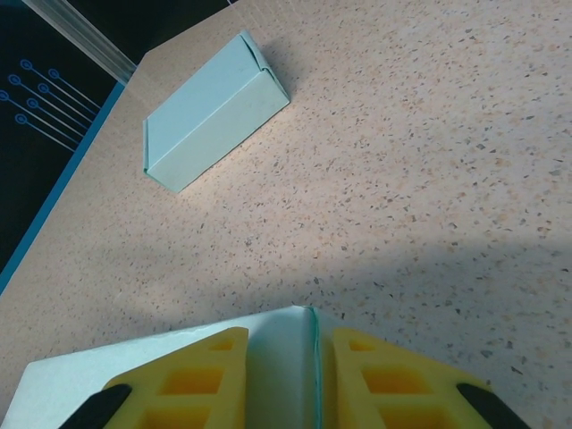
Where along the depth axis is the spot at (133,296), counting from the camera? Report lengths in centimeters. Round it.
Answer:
32 centimeters
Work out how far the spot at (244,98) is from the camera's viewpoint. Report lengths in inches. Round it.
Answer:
12 inches
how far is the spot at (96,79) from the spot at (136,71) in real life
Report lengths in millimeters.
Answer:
109 millimeters
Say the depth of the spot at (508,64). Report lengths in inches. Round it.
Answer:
8 inches
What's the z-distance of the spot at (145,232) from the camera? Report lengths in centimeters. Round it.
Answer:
36 centimeters
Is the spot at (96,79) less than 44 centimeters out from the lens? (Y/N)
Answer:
N
